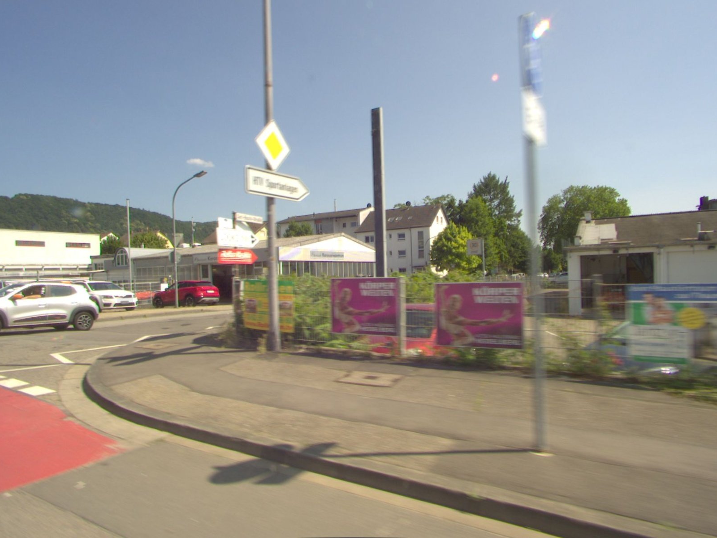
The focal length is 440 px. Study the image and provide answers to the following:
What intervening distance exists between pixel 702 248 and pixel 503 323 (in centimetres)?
2007

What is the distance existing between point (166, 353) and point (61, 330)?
8.19m

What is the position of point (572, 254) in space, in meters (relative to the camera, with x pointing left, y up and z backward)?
(-10.94, 0.69, -22.78)

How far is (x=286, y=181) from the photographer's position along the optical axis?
736 cm

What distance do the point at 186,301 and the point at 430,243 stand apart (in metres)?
49.7

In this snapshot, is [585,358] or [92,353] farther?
[92,353]

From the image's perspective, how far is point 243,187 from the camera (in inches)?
263

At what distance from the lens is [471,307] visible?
19.4ft

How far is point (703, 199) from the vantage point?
176ft

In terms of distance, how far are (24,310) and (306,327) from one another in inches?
382

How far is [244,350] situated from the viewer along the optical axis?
7270 millimetres

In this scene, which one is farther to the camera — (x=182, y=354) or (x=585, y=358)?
(x=182, y=354)

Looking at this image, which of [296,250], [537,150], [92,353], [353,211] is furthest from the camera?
[353,211]

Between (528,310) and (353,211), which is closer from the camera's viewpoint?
(528,310)

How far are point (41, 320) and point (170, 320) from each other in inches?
157

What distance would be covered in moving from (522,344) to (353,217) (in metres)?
74.5

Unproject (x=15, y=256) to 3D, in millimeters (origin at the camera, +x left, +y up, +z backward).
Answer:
(56231, 2051, -71107)

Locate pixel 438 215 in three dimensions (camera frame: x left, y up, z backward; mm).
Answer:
(-13060, 8382, -72545)

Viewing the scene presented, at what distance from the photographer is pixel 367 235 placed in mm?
74642

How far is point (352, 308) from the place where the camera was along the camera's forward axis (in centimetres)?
681

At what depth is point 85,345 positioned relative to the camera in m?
9.28

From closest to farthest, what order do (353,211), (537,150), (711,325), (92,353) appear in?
(537,150), (711,325), (92,353), (353,211)

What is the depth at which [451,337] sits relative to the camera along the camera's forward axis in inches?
239
